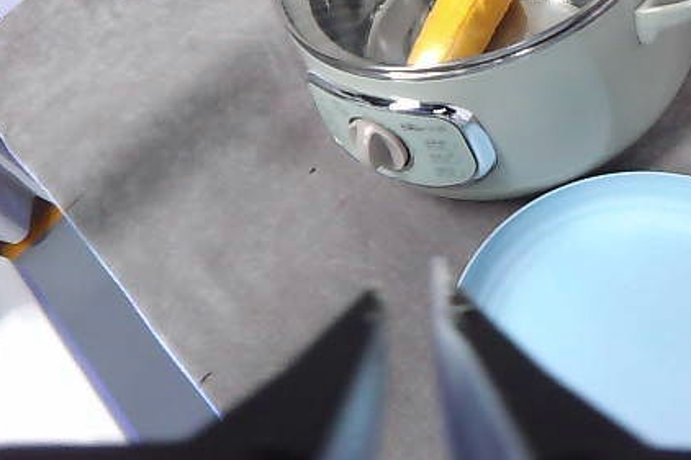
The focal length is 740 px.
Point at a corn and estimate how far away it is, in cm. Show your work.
Position in the image: (464, 9)
Edge pixels: (436, 0), (496, 30)
Size in pixels = sqrt((496 - 436)^2 + (30 - 0)^2) = 67 px
Physical size ≈ 4.4 cm
Distance = focal length * physical size / size in pixels = 740 * 4.4 / 67 = 48.6 cm
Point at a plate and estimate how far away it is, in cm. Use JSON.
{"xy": [662, 318], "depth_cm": 39.0}
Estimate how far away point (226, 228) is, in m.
0.533
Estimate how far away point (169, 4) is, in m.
0.725
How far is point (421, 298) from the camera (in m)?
0.450
